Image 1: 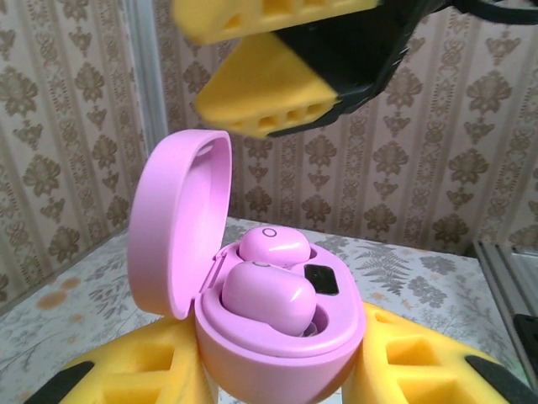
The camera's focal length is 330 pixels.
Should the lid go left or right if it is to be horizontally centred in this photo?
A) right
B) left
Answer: A
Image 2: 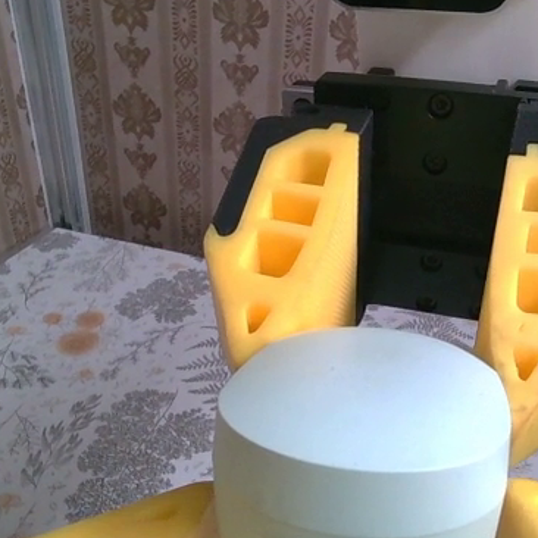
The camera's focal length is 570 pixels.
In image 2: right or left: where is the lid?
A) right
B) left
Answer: A
